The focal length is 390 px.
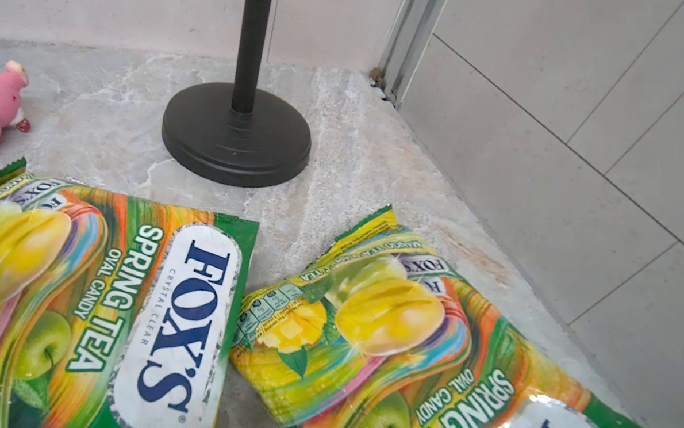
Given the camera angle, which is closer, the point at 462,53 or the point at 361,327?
the point at 361,327

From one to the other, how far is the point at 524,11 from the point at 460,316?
0.278 meters

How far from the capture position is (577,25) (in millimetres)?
336

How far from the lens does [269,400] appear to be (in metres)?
0.145

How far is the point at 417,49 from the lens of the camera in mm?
482

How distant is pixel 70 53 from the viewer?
1.019ft

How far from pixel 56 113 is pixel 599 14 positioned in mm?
384

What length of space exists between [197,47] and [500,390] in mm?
396

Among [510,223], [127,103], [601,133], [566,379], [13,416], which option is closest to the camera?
[13,416]

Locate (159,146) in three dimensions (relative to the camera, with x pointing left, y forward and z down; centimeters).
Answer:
(13.3, 26.2, -4.6)

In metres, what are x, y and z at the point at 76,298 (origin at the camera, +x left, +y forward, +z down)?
(0.104, 0.130, 0.030)

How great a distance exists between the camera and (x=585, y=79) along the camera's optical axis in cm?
32.9

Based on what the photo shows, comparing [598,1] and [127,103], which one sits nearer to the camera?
[127,103]

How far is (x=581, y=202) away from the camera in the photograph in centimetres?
32.7

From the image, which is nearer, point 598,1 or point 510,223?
point 598,1

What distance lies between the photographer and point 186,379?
131 millimetres

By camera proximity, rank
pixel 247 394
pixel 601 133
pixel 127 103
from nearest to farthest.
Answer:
pixel 247 394, pixel 127 103, pixel 601 133

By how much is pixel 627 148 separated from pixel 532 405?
195 mm

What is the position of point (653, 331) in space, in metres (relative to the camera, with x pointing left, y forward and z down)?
(-0.186, 0.286, 0.070)

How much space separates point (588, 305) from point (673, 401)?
65 millimetres

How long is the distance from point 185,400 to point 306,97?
30.7cm

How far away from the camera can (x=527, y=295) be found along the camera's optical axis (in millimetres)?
280

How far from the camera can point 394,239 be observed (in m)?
0.222
